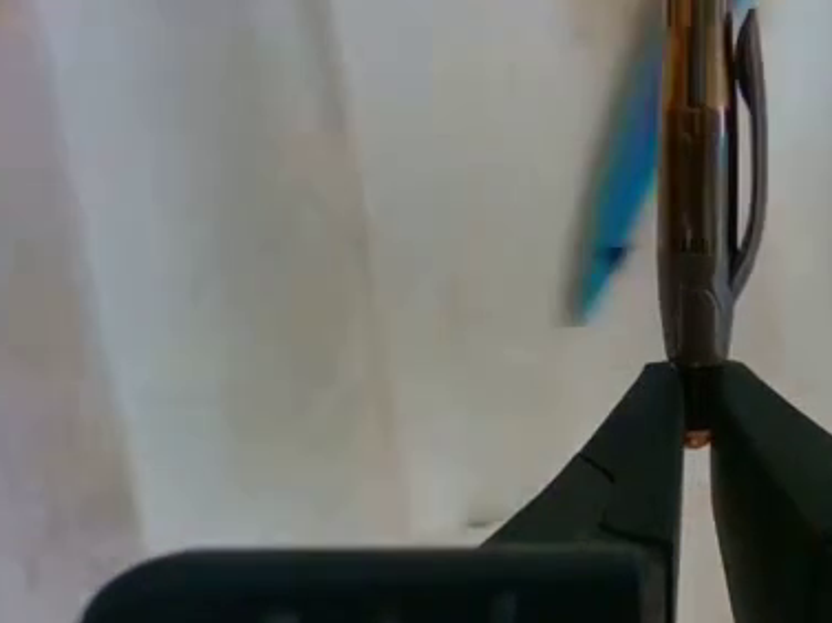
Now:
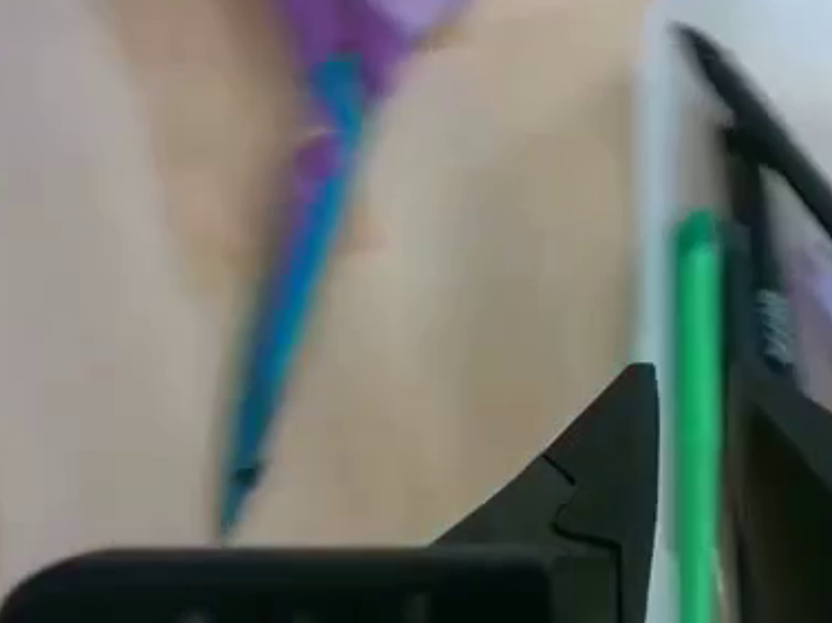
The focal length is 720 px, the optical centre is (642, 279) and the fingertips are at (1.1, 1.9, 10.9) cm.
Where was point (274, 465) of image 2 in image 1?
[638, 250]
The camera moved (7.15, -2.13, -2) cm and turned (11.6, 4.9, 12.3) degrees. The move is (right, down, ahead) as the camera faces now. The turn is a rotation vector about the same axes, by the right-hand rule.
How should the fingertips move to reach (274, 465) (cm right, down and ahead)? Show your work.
Same point in image 1: (638, 250)
Lens distortion: small
Without the rotation = (638, 250) rotated by (-11.6, -4.9, -12.3) degrees = (586, 404)
Shift in x = 586 - 274 = 312 px
Pixels from centre = 586 - 642 = -56 px
Depth = (focal length · move right - pixels from centre · move ahead) / shift = (720 · 7.15 - (-56) · (-2)) / 312 = (5148 - 112) / 312 = 5036 / 312 = 16.1 cm
Right of the camera = (x - centre x) · depth / focal length = (274 - 642) · 16.1 / 720 = -8.2 cm
Down from the camera = (y - centre y) · depth / focal length = (465 - 279) · 16.1 / 720 = 4.2 cm
From the fingertips = (right, down, depth) - fingertips = (-8.2, 4.2, 16.1) - (1.1, 1.9, 10.9) = (-9.3, 2.3, 5.2) cm
Between the fingers? no
